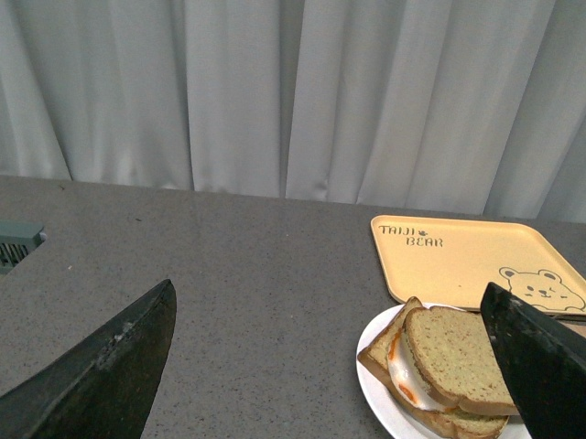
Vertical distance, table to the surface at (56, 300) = 0.0 cm
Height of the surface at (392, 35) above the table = 30.6 cm
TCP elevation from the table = 27.7 cm
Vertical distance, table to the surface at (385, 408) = 2.0 cm
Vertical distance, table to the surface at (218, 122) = 14.8 cm
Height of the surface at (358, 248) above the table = 0.0 cm
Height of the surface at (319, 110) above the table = 18.4 cm
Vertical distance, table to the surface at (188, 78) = 22.0 cm
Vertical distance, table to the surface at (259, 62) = 25.3 cm
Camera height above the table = 34.6 cm
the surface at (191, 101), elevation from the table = 18.1 cm
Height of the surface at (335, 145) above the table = 12.0 cm
